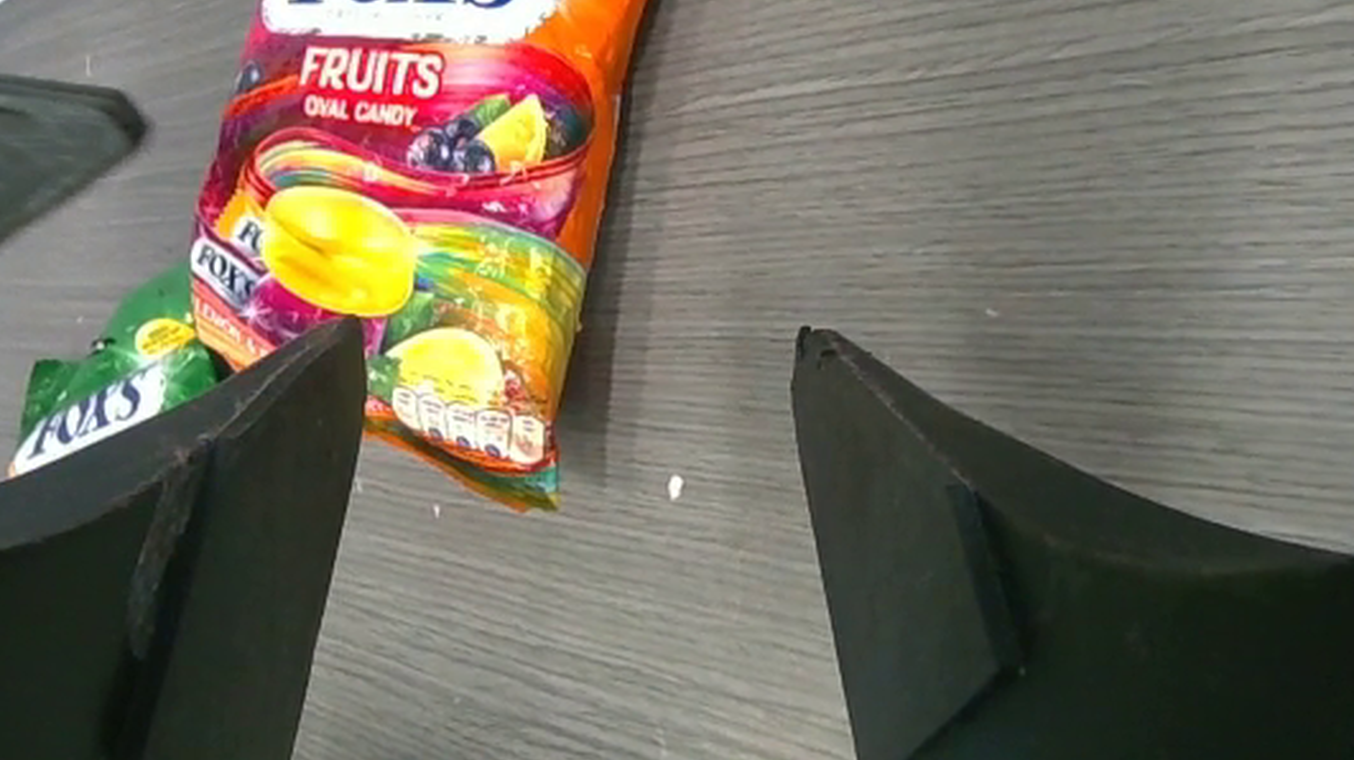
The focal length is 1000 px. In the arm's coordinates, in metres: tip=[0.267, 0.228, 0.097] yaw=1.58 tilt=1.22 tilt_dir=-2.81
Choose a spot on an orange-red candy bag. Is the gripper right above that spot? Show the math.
Orange-red candy bag: at (409, 179)
Going straight down, the gripper lands at: (826, 389)
Error right in the picture ≈ -0.088 m
Error up in the picture ≈ 0.052 m
Picture right, in the arm's axes = (cos(yaw), sin(yaw)) = (cos(1.58), sin(1.58)) = (-0.009, 1.000)
Picture up, in the arm's axes = (-sin(yaw), cos(yaw)) = (-1.000, -0.009)
Move = error right × picture right + error up × picture up = -0.088 × (-0.009, 1.000) + 0.052 × (-1.000, -0.009) = (-0.051, -0.088) m
Target = tip + move = (0.267, 0.228) + (-0.051, -0.088) = (0.216, 0.140) m
Length of the move = √((-0.051)² + (-0.088)²) = 0.102 m
Lined up (within 0.02 m)? 0.102 ≥ 0.02, so no
